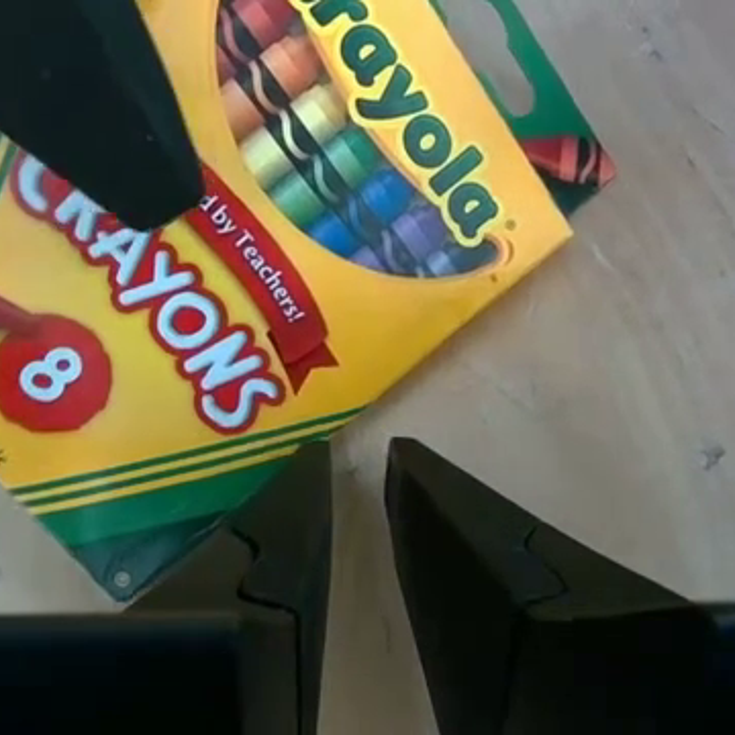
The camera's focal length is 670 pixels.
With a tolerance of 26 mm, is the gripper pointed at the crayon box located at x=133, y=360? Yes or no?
no

